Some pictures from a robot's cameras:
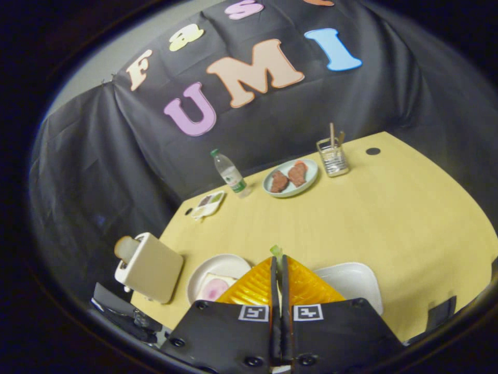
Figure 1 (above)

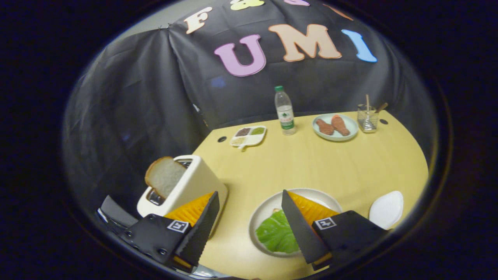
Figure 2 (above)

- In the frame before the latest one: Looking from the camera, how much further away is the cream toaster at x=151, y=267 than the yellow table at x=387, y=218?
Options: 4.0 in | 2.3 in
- 4.0 in
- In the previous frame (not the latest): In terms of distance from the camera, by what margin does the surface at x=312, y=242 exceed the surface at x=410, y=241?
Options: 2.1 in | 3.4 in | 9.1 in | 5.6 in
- 5.6 in
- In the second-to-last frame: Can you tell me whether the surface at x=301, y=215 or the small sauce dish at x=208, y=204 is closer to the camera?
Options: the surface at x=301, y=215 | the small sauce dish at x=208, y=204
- the surface at x=301, y=215
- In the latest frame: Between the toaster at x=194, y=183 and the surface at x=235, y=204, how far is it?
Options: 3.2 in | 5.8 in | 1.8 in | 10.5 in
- 5.8 in
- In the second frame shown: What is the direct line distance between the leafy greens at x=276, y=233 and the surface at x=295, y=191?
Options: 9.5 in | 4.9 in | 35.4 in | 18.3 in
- 4.9 in
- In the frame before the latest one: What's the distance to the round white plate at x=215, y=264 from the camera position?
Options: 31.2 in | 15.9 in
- 15.9 in
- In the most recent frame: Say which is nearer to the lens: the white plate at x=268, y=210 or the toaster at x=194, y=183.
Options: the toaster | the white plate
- the toaster
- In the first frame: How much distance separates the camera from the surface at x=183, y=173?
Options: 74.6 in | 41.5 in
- 41.5 in
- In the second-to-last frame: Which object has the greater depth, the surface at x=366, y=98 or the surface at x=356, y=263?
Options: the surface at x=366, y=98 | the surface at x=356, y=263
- the surface at x=366, y=98
